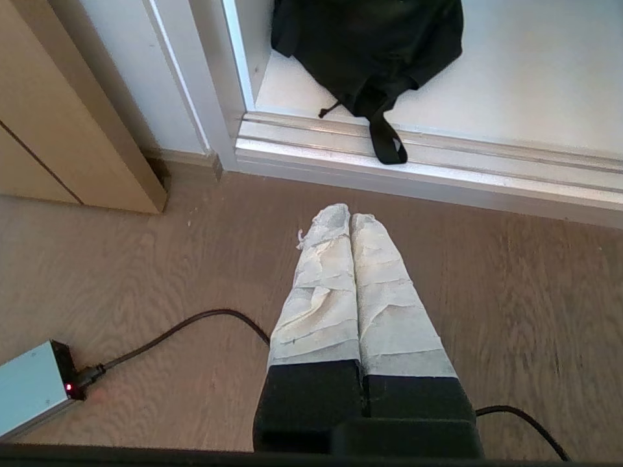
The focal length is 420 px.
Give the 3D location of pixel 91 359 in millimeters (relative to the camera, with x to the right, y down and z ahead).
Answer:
(-378, 217, 710)

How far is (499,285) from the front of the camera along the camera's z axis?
76.1 centimetres

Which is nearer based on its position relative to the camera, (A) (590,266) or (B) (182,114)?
(B) (182,114)

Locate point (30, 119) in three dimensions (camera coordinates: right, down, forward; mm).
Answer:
(-383, -156, 564)

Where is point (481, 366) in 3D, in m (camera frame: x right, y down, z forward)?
(0.284, 0.222, 0.701)

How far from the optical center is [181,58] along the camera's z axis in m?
0.595

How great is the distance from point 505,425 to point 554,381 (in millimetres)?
115

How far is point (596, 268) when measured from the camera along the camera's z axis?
773 mm

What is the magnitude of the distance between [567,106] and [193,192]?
0.768 meters

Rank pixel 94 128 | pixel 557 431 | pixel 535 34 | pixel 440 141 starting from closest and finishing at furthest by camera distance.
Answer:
pixel 94 128, pixel 557 431, pixel 440 141, pixel 535 34

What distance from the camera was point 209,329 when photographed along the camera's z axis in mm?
730

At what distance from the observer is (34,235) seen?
810 mm

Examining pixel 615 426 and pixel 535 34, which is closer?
pixel 615 426

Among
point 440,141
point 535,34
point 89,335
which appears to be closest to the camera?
point 89,335

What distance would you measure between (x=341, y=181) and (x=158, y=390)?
50.4 cm

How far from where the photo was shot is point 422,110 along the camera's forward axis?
33.00 inches

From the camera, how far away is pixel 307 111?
0.842 meters

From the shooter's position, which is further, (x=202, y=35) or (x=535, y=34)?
(x=535, y=34)

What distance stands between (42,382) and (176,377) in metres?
0.203

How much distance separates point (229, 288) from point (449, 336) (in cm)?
39.5

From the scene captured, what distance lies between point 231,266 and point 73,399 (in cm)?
32.9

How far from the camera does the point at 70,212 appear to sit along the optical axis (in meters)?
0.831

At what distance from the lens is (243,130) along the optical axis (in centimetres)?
82.5
